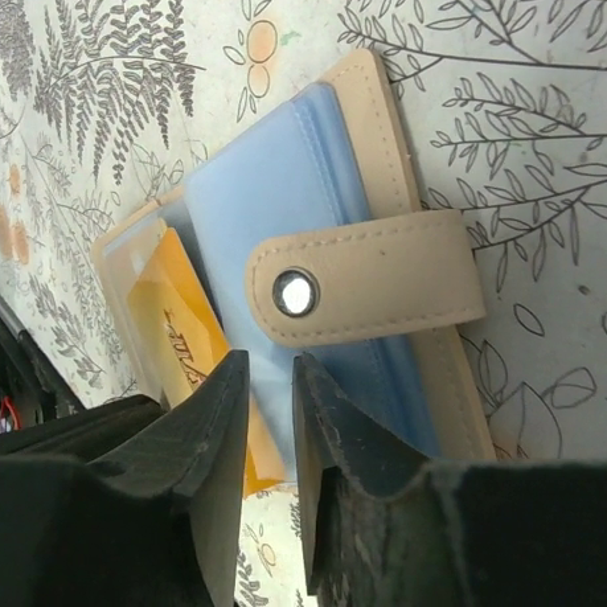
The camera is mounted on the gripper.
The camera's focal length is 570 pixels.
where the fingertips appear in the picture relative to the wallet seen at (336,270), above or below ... below
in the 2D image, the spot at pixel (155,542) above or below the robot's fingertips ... below
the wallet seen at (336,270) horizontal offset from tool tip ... right 1.3 centimetres
